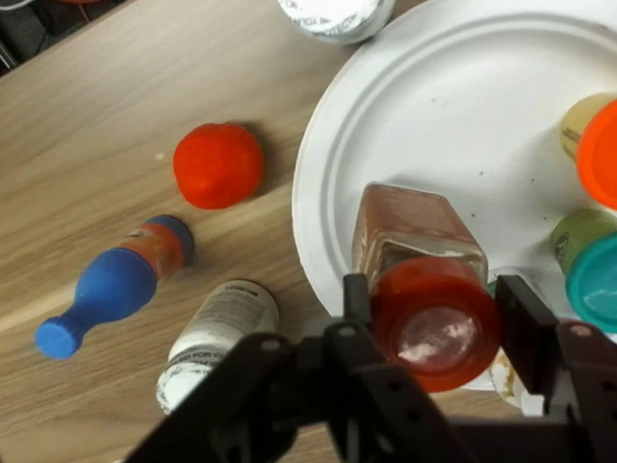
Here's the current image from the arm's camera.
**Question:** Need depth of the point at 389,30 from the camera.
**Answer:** 227 mm.

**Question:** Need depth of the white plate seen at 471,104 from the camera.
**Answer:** 250 mm.

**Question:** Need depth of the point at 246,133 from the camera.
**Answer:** 258 mm.

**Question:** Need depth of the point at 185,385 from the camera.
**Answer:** 240 mm.

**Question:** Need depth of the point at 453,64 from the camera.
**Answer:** 239 mm.

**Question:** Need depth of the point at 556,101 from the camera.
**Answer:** 243 mm.

